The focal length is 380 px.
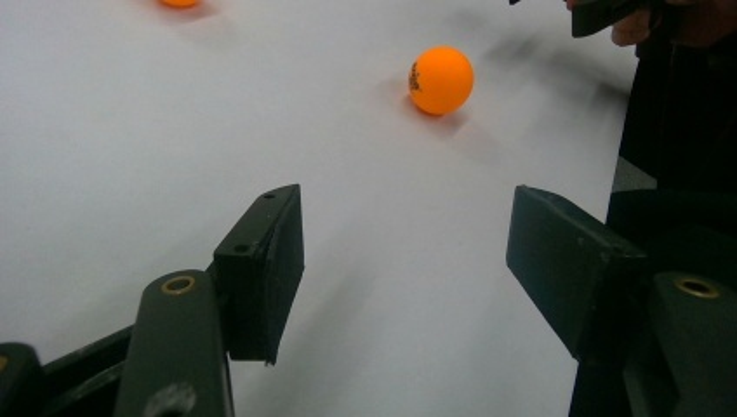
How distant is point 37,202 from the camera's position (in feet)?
0.47

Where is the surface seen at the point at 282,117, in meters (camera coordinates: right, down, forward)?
(-0.046, -0.050, 0.207)

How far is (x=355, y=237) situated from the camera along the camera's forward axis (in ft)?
0.56

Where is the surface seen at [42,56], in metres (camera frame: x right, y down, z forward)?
(-0.162, -0.076, 0.187)

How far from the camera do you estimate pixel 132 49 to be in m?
0.21

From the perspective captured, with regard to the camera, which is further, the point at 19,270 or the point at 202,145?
the point at 202,145

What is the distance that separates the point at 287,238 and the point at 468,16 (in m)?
0.35

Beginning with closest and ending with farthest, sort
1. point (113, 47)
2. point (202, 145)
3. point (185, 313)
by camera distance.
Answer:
1. point (185, 313)
2. point (202, 145)
3. point (113, 47)

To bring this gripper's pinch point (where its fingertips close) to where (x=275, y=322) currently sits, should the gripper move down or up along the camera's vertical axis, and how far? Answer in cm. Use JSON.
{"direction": "down", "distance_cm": 1.7}

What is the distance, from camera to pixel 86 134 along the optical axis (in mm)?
166

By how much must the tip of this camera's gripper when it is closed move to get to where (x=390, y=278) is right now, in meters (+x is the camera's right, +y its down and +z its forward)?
(-0.001, 0.024, 0.051)

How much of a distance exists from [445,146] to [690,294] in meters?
0.18

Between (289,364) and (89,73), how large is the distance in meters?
0.18

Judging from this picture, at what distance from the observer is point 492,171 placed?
228mm

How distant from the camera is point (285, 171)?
0.18 metres

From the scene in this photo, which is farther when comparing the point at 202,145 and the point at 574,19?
the point at 574,19

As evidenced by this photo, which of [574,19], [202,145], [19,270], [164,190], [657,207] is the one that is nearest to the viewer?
[19,270]

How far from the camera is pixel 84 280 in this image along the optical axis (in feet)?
0.43

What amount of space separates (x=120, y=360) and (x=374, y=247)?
0.12m

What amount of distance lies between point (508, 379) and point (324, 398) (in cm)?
7.5

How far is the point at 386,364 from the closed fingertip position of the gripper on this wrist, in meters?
0.06

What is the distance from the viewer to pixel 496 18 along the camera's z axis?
0.37m

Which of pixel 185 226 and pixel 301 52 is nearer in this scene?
pixel 185 226

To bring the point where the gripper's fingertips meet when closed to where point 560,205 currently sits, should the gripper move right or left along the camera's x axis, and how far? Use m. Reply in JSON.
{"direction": "right", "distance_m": 0.035}

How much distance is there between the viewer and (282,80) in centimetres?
22.5

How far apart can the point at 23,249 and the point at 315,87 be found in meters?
0.16

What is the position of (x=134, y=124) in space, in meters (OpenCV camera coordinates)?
(-0.110, -0.040, 0.177)
